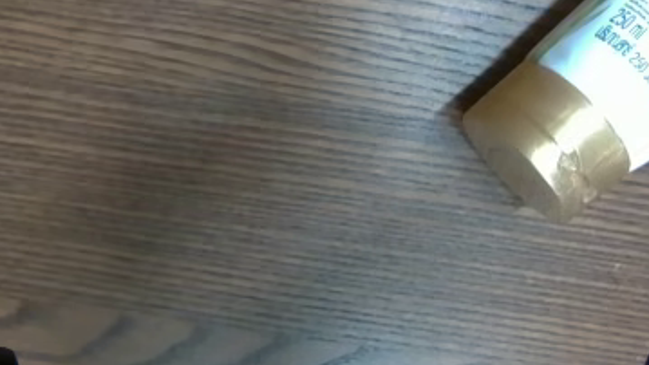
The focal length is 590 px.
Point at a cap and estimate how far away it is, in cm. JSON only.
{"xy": [541, 134], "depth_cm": 17.2}
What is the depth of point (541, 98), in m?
0.174
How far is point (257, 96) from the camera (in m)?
0.217
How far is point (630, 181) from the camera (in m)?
0.218
